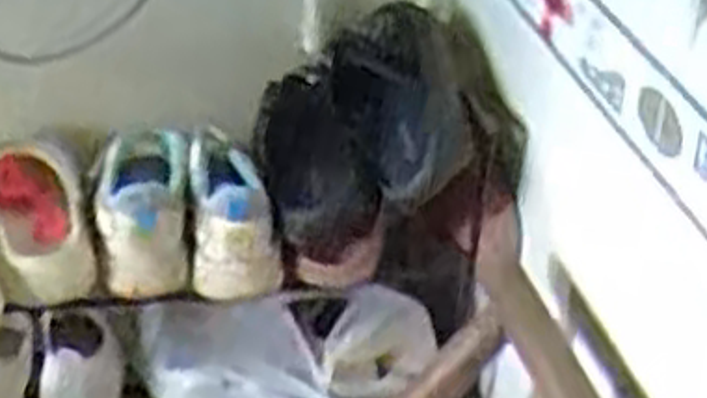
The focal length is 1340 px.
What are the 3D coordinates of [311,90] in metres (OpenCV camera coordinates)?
(-0.040, -0.104, 1.281)

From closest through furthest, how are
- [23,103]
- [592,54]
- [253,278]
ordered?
1. [592,54]
2. [253,278]
3. [23,103]

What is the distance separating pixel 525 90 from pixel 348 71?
18.2 centimetres

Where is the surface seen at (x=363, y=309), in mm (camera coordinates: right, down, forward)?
(10, 108, 1317)

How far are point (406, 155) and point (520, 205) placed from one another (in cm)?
12.3

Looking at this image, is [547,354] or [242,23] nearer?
[547,354]

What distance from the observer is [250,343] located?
4.187 ft

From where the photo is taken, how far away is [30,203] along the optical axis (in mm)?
1282

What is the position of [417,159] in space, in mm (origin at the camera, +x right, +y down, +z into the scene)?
(61, -38, 1260)

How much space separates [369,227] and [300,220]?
130 millimetres

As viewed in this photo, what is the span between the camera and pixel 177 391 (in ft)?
4.25

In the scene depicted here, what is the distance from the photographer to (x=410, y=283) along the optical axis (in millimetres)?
1291

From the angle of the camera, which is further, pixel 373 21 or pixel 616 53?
pixel 373 21

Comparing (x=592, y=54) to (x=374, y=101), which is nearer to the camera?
(x=592, y=54)

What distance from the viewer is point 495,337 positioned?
1.15 meters

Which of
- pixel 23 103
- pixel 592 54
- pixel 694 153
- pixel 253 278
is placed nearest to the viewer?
pixel 694 153

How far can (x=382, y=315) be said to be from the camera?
1.31 meters

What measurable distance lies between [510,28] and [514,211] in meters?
0.17

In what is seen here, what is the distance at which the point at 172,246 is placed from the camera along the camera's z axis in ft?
3.88

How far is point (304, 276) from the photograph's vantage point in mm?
1226

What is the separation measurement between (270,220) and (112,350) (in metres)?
0.23

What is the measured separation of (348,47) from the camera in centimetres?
126.2

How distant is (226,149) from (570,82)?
0.34 meters
